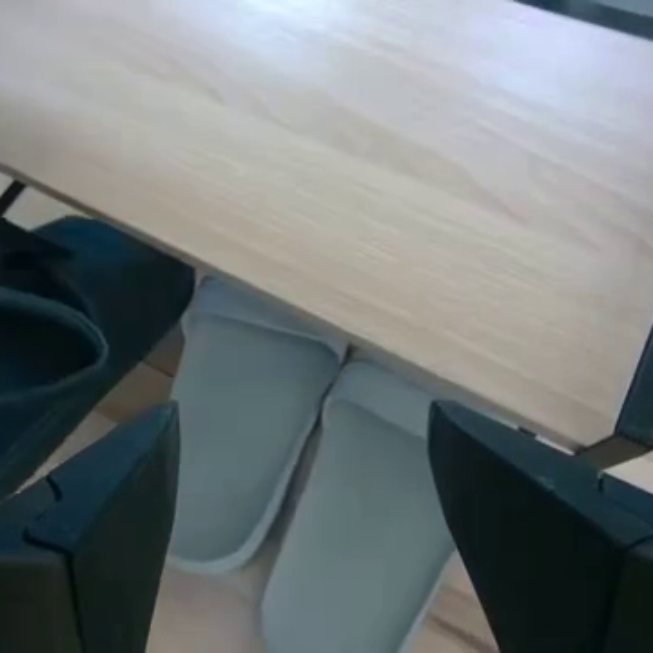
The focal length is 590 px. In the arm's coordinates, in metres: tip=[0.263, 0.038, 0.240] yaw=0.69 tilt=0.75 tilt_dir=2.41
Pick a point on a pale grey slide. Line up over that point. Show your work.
Pale grey slide: at (369, 546)
Going straight down, the gripper lands at: (343, 514)
Offset right in the picture ≈ 0.011 m
Offset up in the picture ≈ -0.016 m
Picture right, in the arm's axes = (cos(yaw), sin(yaw)) = (cos(0.69), sin(0.69)) = (0.771, 0.637)
Picture up, in the arm's axes = (-sin(yaw), cos(yaw)) = (-0.637, 0.771)
Move = offset right × picture right + offset up × picture up = 0.011 × (0.771, 0.637) + (-0.016) × (-0.637, 0.771) = (0.019, -0.005) m
Goal = tip + move = (0.263, 0.038) + (0.019, -0.005) = (0.282, 0.033) m
Distance to move = √(0.019² + (-0.005)²) = 0.01965 m
Already lined up (within 0.02 m)? 0.01965 < 0.02, so yes
